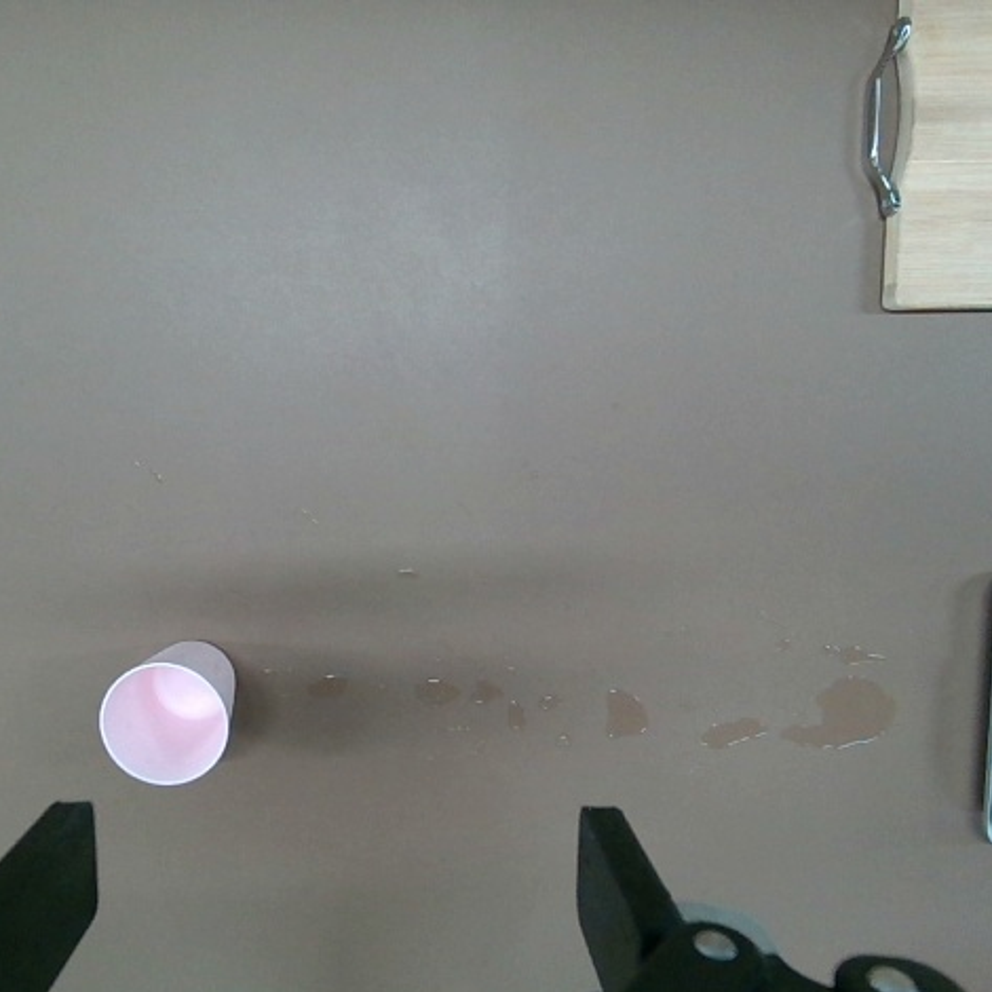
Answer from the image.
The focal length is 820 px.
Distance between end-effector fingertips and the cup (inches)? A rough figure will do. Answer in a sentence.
I estimate 17 in.
